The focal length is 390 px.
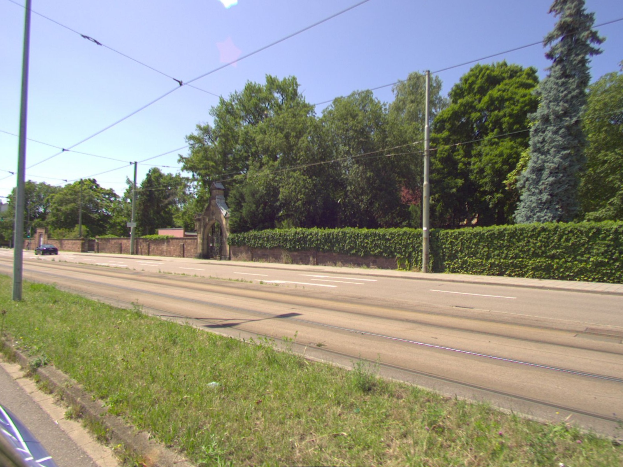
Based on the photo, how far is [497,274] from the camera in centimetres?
1816

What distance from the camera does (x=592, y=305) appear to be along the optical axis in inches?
404

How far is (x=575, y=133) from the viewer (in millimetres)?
18223

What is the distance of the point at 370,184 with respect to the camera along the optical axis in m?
33.4

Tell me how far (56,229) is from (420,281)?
212 feet

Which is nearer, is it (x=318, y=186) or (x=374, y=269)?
(x=374, y=269)

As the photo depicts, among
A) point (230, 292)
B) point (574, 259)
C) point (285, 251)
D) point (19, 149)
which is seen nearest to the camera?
point (19, 149)

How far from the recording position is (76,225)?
63301 millimetres

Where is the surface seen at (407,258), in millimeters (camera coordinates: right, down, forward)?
(5387, 1338, 21553)

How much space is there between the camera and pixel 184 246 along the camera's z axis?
37710mm

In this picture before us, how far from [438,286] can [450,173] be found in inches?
989

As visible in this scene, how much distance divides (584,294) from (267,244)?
20.9 metres

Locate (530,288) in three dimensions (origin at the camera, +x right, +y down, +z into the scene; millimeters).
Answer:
(7814, 1927, 13699)

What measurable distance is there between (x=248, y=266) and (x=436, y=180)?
2054 centimetres

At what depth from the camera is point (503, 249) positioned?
18211 mm

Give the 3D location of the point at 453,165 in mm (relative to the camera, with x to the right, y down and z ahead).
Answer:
(13779, -6441, 37466)

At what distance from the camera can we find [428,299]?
1167cm

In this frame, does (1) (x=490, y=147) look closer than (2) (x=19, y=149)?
No

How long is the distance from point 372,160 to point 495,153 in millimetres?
10934

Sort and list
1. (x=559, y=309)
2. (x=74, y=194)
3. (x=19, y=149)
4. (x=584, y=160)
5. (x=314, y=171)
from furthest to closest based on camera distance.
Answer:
(x=74, y=194) → (x=314, y=171) → (x=584, y=160) → (x=559, y=309) → (x=19, y=149)

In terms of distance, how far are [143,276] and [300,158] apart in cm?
1639

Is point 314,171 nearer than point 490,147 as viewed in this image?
Yes

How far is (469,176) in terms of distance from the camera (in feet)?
120
